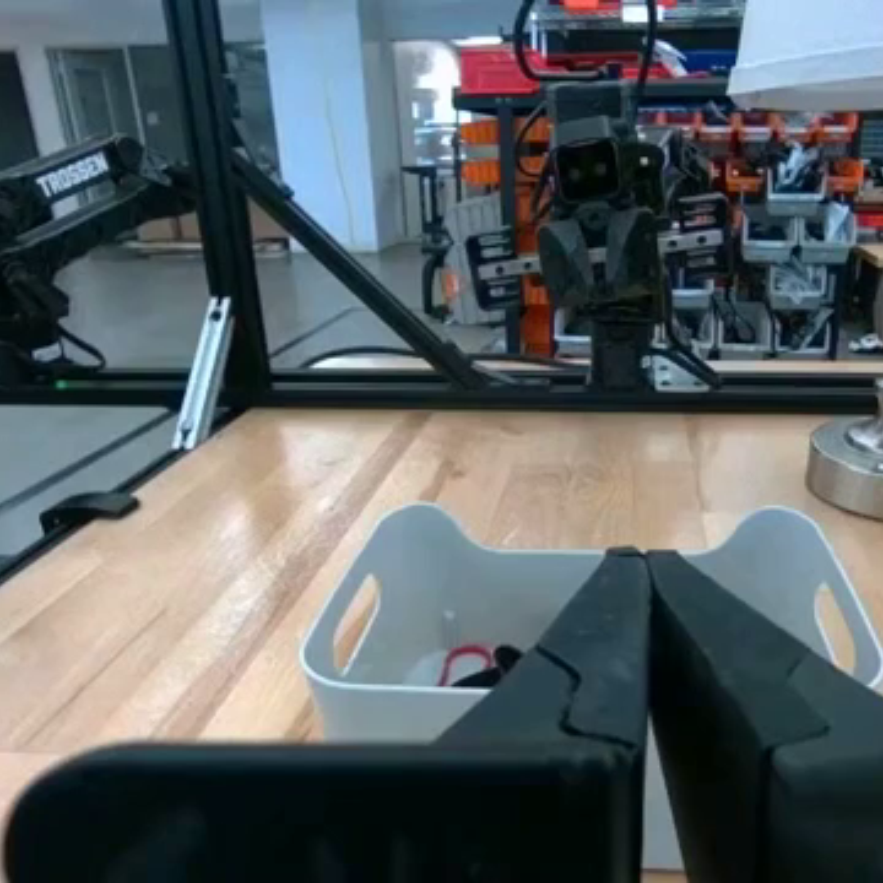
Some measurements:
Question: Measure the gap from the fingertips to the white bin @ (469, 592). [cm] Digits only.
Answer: 26.5

